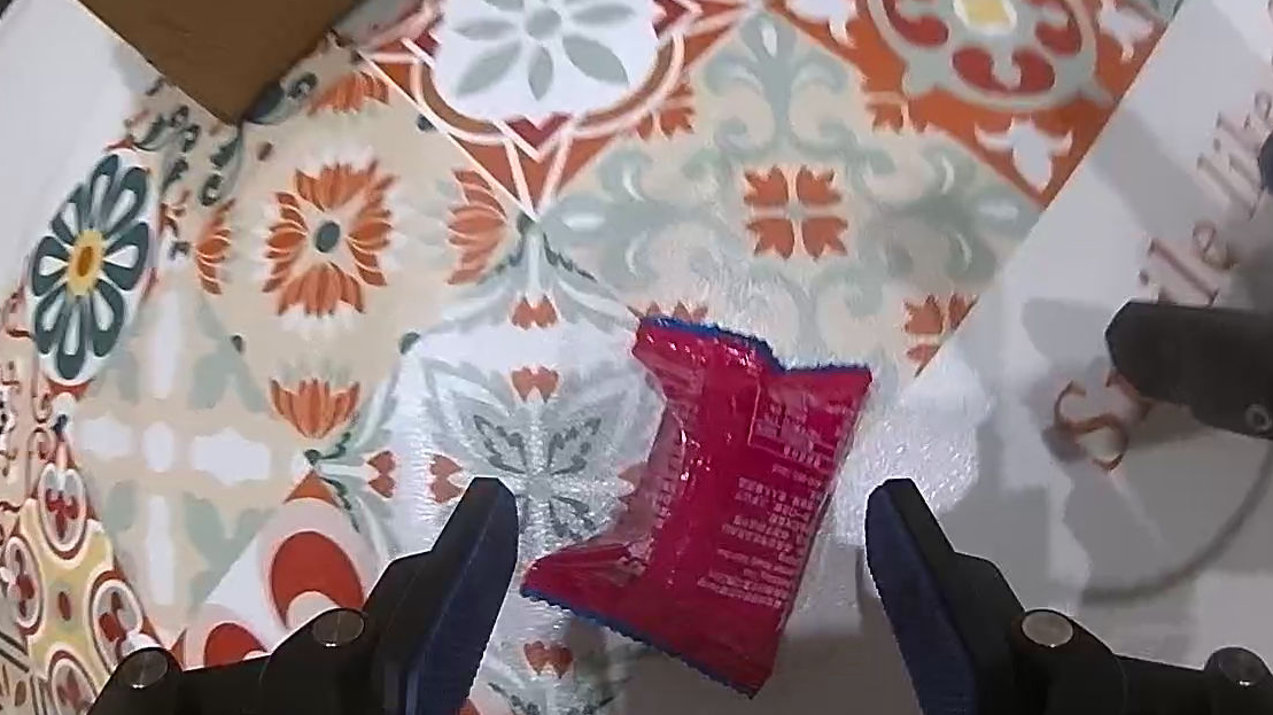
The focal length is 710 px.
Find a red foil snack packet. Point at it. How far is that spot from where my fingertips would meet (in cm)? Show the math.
Where the fingertips would meet: at (689, 497), depth ≈ 13.1 cm
Red foil snack packet: at (723, 498), depth ≈ 13.4 cm
Forward = object depth − fingertip depth = 13.4 − 13.1 = 0.3 cm
Right of the fingertips ≈ 0.7 cm
Down from the fingertips ≈ 0.1 cm
Total distance = √(forward² + right² + down²) = √(0.3² + 0.7² + 0.1²) = 0.8 cm
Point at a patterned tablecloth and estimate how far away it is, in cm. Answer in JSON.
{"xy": [585, 85], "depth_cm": 19.4}
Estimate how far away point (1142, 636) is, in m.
0.137
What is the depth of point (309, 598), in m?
0.163
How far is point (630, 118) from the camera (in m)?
0.189
